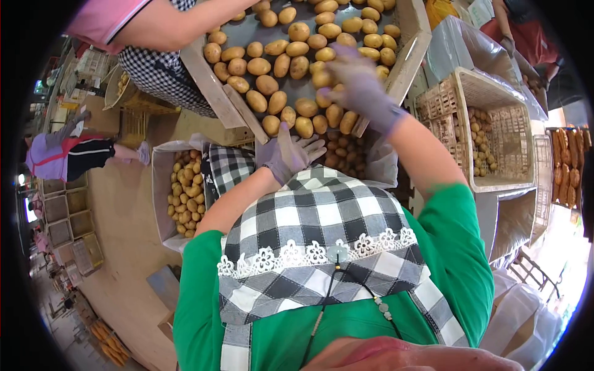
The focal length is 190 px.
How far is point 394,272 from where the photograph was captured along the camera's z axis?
0.17m

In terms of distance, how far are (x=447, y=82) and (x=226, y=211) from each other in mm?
660

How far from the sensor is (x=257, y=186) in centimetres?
33.8

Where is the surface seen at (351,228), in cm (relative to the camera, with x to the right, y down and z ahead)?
(5.3, 4.1, 21.7)

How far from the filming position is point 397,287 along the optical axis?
158 mm

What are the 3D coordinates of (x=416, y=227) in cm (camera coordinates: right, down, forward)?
(14.8, 4.6, 22.1)

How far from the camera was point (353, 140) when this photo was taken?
844 mm

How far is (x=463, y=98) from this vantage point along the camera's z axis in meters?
0.32

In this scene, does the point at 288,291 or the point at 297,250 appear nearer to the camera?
the point at 288,291

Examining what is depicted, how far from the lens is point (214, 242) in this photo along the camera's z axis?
0.791ft

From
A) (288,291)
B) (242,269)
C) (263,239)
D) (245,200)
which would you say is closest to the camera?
(288,291)

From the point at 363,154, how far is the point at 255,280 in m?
0.78

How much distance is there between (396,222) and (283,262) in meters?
0.14

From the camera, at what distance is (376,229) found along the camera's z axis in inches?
8.28

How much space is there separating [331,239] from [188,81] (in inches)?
19.09

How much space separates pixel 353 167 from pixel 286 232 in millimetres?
696

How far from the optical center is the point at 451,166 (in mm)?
259

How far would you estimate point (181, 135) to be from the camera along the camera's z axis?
4.054ft

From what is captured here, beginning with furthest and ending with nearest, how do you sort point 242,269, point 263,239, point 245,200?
1. point 245,200
2. point 263,239
3. point 242,269

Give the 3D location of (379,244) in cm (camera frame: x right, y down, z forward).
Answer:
(8.0, 5.6, 19.2)

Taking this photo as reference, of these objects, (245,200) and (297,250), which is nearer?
(297,250)

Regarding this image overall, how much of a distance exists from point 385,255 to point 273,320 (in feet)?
0.43

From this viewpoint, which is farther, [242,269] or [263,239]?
[263,239]
